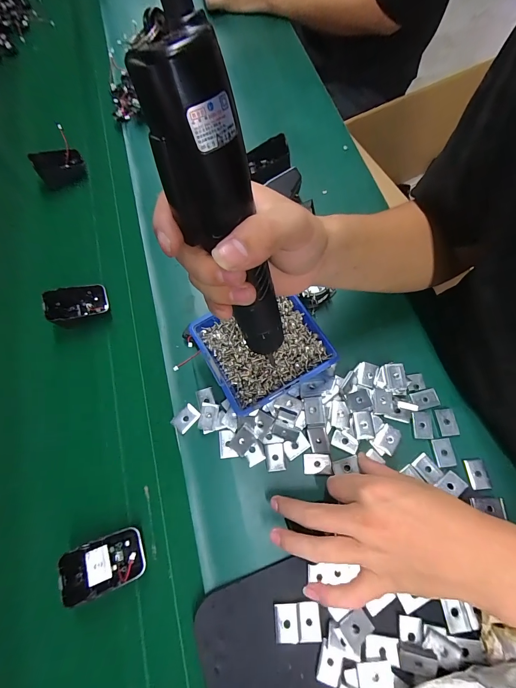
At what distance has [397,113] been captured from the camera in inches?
28.90

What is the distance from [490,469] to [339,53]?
2.733 ft

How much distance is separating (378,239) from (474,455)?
259 millimetres

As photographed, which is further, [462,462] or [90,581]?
[462,462]

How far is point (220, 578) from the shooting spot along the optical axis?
0.295 m

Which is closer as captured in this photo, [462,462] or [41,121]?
[462,462]

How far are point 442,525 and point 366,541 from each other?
0.174ft

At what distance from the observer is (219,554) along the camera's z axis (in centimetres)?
30.3

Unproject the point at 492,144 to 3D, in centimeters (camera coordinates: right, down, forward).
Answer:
(15.6, -13.3, 20.8)

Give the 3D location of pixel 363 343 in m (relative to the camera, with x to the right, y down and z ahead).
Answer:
(0.128, 0.000, 0.380)

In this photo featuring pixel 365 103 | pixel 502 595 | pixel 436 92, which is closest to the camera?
pixel 502 595

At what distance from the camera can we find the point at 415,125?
792 millimetres

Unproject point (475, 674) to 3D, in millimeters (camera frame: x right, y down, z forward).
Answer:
(173, 263, 249)

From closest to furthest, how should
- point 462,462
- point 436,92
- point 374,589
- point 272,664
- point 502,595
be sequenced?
point 502,595 < point 374,589 < point 272,664 < point 462,462 < point 436,92

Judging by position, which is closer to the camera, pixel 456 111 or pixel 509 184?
pixel 509 184

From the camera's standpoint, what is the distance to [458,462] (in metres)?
0.323

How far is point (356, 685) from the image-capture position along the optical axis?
0.851 ft

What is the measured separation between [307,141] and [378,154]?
1.449 feet

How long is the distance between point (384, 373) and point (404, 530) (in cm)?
16.1

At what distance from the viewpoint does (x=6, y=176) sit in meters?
1.045

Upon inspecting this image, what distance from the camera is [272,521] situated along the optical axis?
0.320 metres

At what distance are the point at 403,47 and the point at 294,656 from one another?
1093 mm

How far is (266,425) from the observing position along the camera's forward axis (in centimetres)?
33.3
